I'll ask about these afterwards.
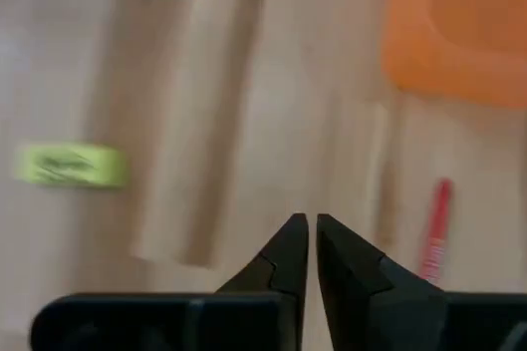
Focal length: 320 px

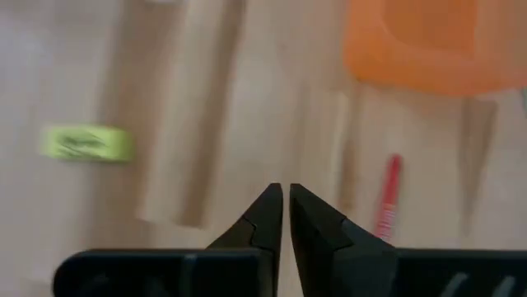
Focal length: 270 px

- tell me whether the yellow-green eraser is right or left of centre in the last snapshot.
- Left
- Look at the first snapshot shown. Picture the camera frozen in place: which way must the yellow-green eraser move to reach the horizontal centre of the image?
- Right
